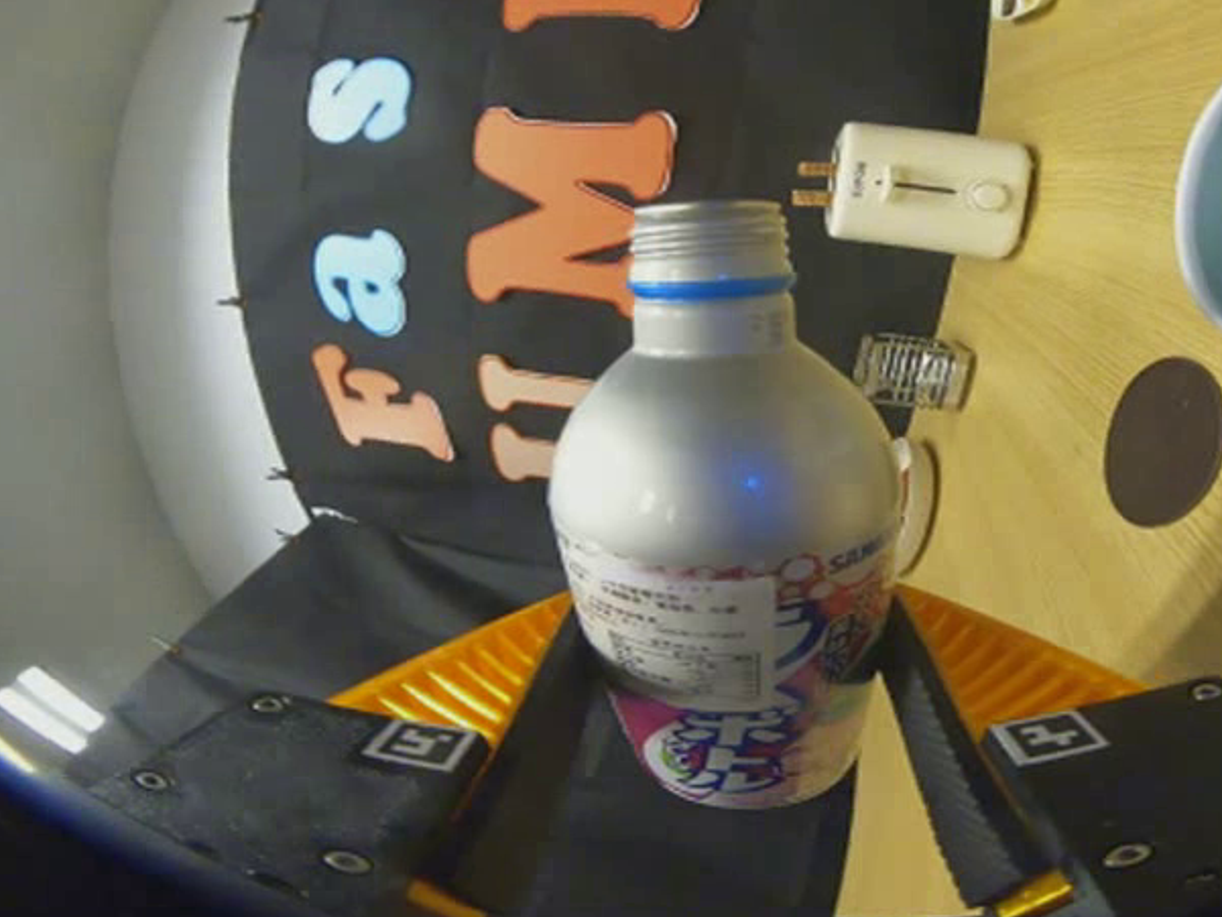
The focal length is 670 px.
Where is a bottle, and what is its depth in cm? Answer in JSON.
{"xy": [722, 486], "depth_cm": 9.4}
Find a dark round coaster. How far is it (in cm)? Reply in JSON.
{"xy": [1164, 436], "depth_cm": 20.1}
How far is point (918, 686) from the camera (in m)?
0.101
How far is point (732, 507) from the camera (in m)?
0.094
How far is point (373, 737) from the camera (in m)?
0.070
